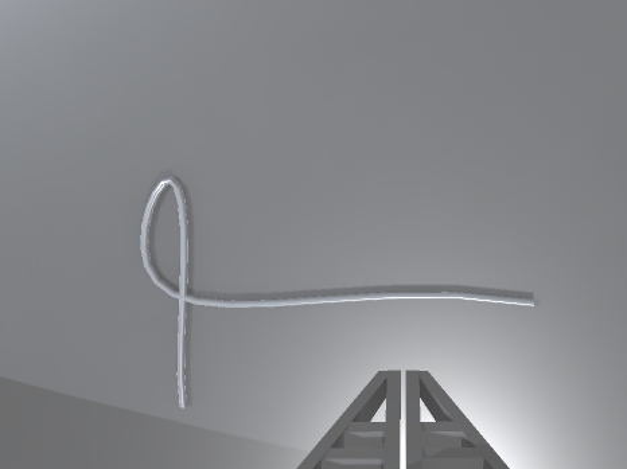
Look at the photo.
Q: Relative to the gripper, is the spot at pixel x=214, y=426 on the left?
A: yes
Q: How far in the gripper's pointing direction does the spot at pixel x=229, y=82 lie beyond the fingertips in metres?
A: 0.188 metres
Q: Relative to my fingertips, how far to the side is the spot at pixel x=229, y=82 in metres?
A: left: 0.070 metres
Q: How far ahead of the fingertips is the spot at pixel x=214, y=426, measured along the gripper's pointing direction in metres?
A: 0.189 metres
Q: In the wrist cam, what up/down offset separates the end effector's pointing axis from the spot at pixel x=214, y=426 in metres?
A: down: 0.151 metres
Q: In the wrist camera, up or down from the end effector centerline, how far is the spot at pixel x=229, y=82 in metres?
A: up: 0.015 metres
